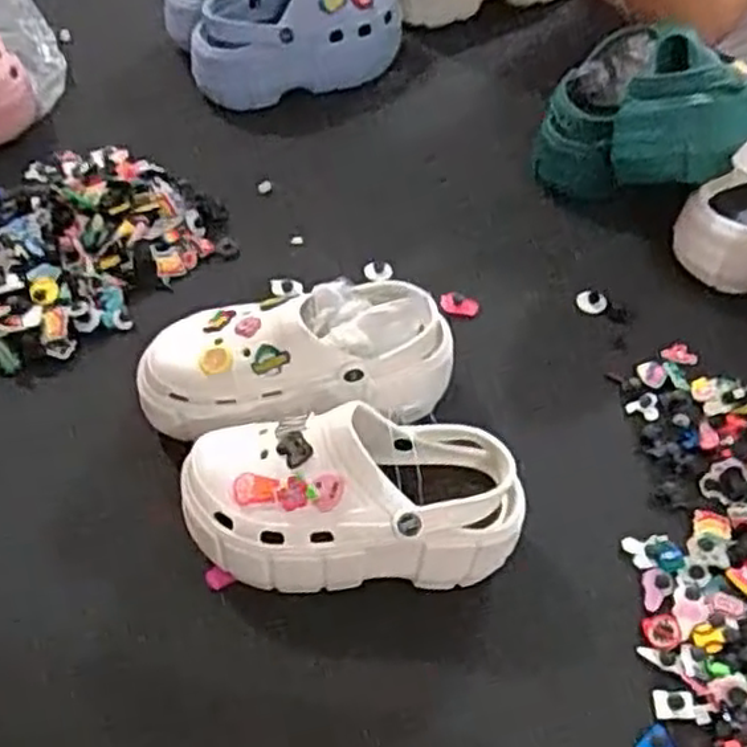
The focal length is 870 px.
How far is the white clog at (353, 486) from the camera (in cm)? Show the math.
Endpoints: (180, 504), (524, 493)
Actual span ≈ 24.6 cm
Span in pixels = √((524 - 180)² + (504 - 493)²) = 344 px
Depth = focal length × actual span / span in pixels = 870 × 24.6 / 344 = 62.2 cm
